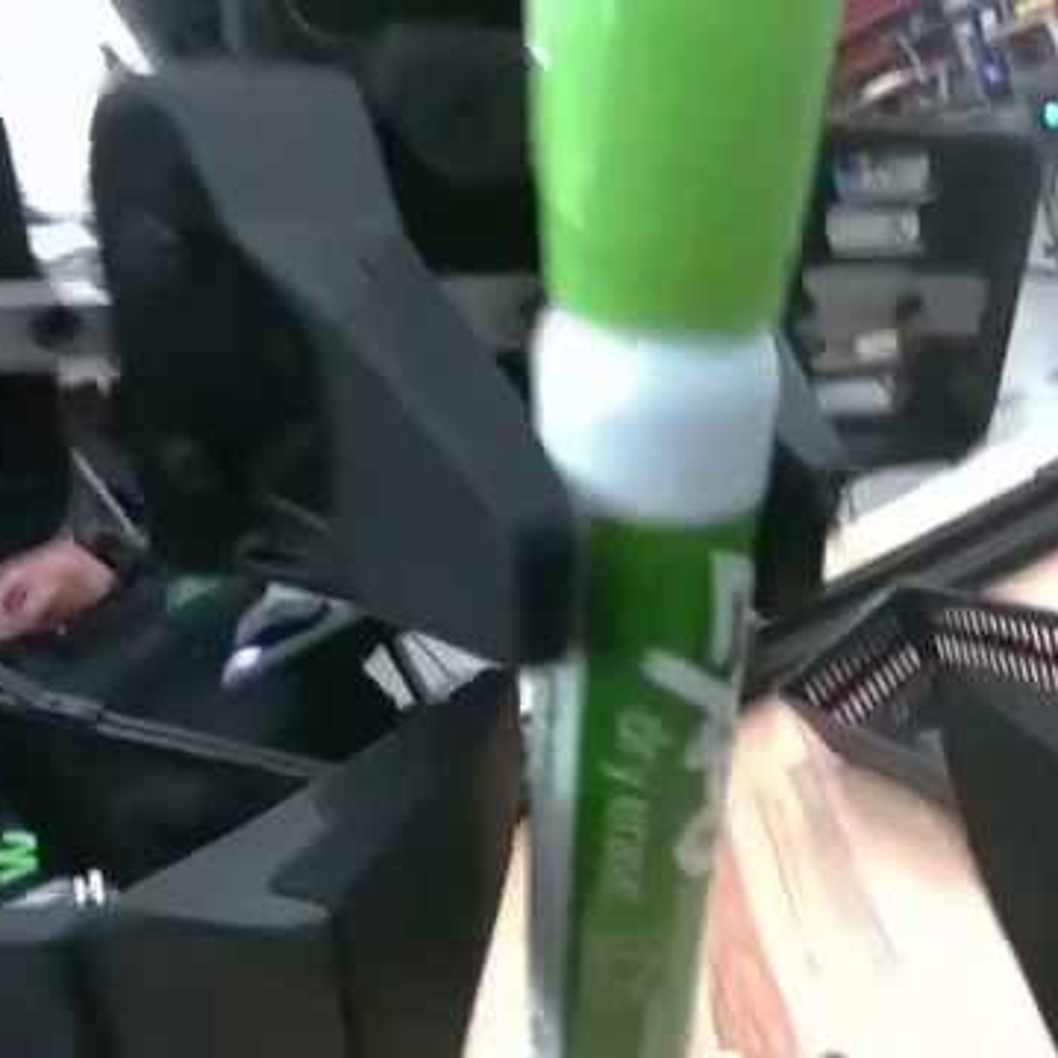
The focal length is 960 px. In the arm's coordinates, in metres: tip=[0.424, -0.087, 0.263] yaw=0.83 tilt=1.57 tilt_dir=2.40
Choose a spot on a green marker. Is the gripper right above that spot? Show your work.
Green marker: pixel (680, 83)
Spot straight below the gripper: below the picture
Offset right in the picture ~ 0.018 m
Offset up in the picture ~ -0.030 m (measured in the arm's xy plane; from this camera angle, the point appears above the landing spot)
Picture right, in the arm's axes = (cos(yaw), sin(yaw)) = (cos(0.83), sin(0.83)) = (0.675, 0.738)
Picture up, in the arm's axes = (-sin(yaw), cos(yaw)) = (-0.738, 0.675)
Move = offset right * picture right + offset up * picture up = 0.018 * (0.675, 0.738) + (-0.030) * (-0.738, 0.675) = (0.034, -0.007) m
New position = tip + move = (0.424, -0.087) + (0.034, -0.007) = (0.458, -0.094) m
Distance to move = sqrt(0.034**2 + (-0.007)**2) = 0.035 m
Lined up (within 0.02 m)? 0.035 >= 0.02, so no
